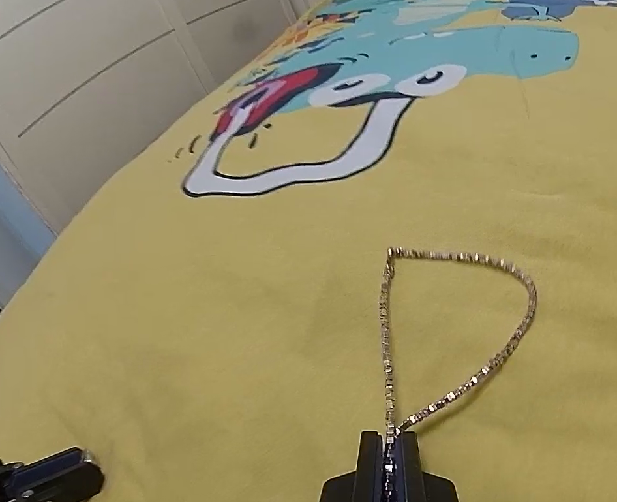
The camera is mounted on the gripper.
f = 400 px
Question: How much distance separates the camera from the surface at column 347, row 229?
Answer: 208 millimeters

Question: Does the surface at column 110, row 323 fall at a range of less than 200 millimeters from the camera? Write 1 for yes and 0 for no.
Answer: 0

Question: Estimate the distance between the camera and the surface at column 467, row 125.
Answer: 237 millimeters

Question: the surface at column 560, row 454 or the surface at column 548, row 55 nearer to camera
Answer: the surface at column 560, row 454

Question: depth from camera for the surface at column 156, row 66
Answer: 1161 millimeters

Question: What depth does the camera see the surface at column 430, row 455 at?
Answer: 107 millimeters

